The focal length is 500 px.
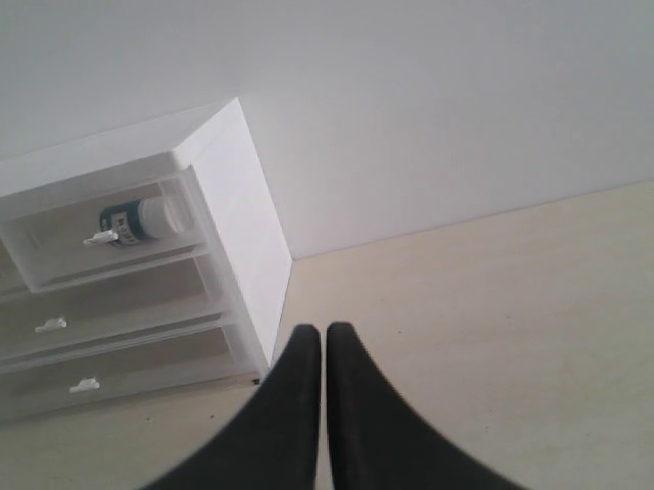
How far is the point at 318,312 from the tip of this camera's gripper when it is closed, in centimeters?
45.8

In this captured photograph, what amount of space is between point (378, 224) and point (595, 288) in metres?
0.275

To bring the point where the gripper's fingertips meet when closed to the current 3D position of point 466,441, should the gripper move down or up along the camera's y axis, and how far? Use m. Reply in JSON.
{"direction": "down", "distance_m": 0.124}

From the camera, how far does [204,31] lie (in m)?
0.573

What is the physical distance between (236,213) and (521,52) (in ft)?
1.207

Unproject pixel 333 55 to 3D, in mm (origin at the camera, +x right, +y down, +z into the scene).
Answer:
(10, -194, 581)

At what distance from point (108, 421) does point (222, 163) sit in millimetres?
275

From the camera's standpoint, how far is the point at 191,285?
1.524ft

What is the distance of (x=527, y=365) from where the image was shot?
0.416 m

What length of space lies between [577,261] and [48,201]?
507 mm

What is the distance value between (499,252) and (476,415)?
250 mm

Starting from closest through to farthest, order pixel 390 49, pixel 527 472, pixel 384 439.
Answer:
1. pixel 384 439
2. pixel 527 472
3. pixel 390 49

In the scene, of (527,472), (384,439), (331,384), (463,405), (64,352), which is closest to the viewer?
(384,439)

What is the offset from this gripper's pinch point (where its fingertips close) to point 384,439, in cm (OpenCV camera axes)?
(0.9, -0.2, -4.9)

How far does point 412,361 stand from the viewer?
45.6 cm

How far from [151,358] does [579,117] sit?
55.1 cm

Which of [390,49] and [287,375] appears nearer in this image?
[287,375]

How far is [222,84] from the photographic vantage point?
0.599 m

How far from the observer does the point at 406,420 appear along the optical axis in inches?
3.03

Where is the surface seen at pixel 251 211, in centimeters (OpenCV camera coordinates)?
(-8.1, -1.3, 55.7)

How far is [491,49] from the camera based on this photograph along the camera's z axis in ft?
1.881

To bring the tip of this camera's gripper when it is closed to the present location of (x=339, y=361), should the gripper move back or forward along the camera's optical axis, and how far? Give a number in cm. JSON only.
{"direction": "back", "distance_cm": 2.5}

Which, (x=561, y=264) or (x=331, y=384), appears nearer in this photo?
(x=331, y=384)

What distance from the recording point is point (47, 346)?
0.491 metres

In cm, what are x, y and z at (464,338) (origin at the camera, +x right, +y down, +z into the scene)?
(12.9, 10.6, 46.7)

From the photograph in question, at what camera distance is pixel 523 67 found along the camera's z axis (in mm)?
582

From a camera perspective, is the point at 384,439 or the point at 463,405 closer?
the point at 384,439
